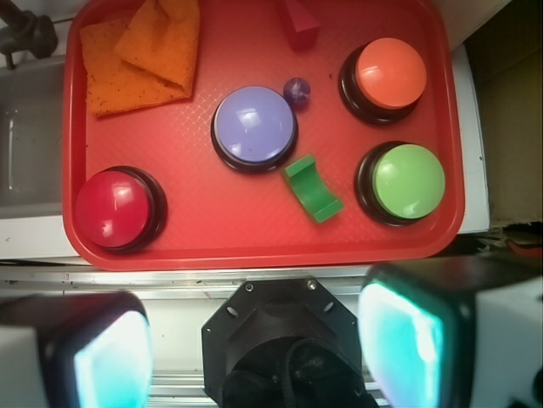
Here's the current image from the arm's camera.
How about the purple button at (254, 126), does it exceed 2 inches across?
yes
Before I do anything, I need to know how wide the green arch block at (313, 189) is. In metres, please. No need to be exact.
about 0.03 metres
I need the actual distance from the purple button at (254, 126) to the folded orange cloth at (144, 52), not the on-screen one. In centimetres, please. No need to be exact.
about 14 centimetres
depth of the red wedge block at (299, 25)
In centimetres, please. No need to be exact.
about 27 centimetres
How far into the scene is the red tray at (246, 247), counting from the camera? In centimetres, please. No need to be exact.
about 29 centimetres
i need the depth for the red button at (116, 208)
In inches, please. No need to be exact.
about 10 inches
